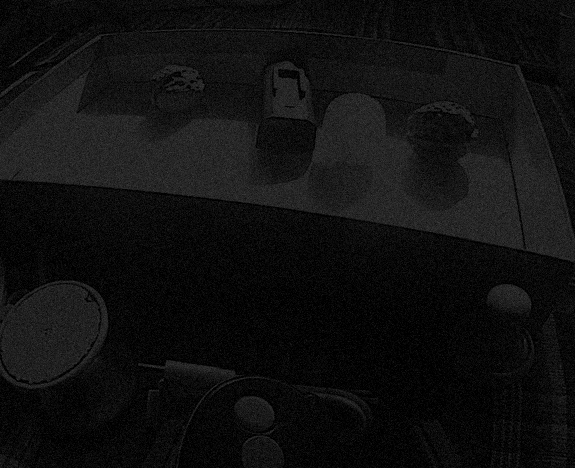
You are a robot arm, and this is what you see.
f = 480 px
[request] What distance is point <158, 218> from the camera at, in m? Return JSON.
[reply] {"result_m": 0.150}
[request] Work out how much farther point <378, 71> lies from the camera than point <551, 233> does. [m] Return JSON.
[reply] {"result_m": 0.101}
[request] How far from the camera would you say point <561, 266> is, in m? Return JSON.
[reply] {"result_m": 0.122}
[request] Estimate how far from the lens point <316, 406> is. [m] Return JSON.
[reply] {"result_m": 0.109}
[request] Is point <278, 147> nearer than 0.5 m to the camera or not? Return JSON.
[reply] {"result": true}
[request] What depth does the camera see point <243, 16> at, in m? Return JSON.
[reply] {"result_m": 0.388}
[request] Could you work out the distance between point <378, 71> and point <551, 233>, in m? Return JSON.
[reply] {"result_m": 0.139}
